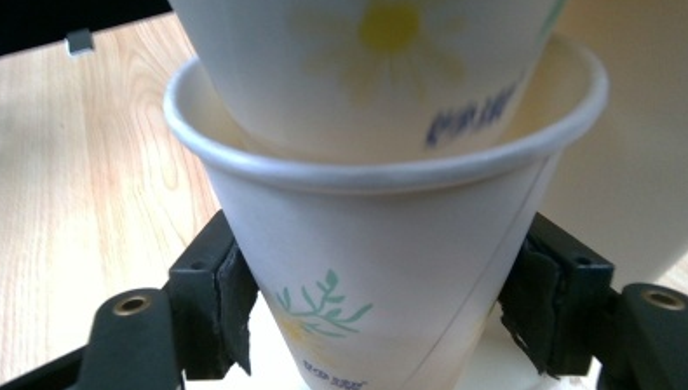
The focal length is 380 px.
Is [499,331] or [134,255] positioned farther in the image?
[134,255]

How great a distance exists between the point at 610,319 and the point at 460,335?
0.085 ft

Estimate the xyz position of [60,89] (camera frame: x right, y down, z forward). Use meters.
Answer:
(-0.228, -0.085, 0.299)

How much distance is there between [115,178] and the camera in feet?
0.730

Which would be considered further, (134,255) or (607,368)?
(134,255)

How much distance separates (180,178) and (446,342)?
19.0 centimetres

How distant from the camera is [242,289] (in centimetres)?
7.9

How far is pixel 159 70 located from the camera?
12.09 inches

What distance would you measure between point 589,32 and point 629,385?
0.195 ft

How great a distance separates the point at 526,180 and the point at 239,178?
0.119ft

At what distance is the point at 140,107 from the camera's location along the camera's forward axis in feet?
0.894

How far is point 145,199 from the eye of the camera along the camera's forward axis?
0.209 meters

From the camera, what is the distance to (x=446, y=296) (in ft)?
0.199

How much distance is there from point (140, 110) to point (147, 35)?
0.130m

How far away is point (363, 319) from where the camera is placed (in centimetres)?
6.2

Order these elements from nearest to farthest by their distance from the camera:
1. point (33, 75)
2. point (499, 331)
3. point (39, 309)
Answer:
point (499, 331)
point (39, 309)
point (33, 75)

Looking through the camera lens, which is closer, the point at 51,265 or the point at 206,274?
the point at 206,274

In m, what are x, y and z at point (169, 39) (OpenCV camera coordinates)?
(-0.161, -0.144, 0.346)

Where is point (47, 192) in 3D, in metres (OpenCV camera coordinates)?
(-0.175, -0.002, 0.219)

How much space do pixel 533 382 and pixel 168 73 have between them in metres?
0.314

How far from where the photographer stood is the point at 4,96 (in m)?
0.299

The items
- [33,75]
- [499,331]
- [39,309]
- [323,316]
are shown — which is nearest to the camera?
[323,316]

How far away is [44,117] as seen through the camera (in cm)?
27.4
